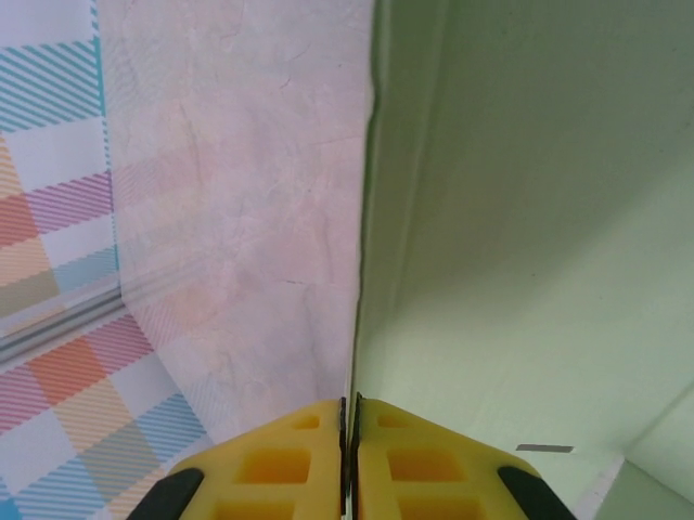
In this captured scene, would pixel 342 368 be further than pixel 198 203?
No

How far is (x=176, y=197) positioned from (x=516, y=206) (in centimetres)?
30.2

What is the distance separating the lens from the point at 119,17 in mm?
293

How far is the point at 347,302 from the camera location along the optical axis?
0.237 m

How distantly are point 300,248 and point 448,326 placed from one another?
118 mm

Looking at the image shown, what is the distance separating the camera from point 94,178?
19.81 inches

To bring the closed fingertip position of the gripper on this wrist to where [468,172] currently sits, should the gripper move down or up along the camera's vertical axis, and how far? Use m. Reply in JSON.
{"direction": "up", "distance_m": 0.062}

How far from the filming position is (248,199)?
26.9 cm

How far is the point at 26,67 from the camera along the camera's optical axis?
35.3cm

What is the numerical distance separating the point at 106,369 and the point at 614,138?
2.641 feet

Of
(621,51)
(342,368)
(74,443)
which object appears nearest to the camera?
(621,51)

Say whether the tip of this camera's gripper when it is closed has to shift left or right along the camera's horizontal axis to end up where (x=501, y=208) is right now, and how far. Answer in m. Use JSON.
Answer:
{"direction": "right", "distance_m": 0.046}

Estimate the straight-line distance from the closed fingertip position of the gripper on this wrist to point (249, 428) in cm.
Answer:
43.4

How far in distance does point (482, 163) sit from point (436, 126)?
0.018 m

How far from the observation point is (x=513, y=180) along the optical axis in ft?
0.401

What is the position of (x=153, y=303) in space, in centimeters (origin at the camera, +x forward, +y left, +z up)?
(57.4, 25.5, -5.7)

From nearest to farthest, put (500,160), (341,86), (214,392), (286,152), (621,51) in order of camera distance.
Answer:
(621,51) < (500,160) < (341,86) < (286,152) < (214,392)

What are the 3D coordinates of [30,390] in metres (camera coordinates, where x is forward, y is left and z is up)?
(0.669, 0.493, -0.205)

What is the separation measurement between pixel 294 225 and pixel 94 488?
2.097 ft

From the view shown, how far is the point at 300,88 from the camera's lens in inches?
7.58

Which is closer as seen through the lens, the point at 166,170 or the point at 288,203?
the point at 288,203

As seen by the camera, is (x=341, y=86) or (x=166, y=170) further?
(x=166, y=170)

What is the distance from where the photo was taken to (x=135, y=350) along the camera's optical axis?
75.4 cm

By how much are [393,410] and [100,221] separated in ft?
1.988

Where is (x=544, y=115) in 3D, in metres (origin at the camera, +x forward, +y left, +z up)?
(0.111, -0.053, 0.039)

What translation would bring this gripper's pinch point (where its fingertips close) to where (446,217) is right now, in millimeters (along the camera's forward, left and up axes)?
(44, -32, 49)

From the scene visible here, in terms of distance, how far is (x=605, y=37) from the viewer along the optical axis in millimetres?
100
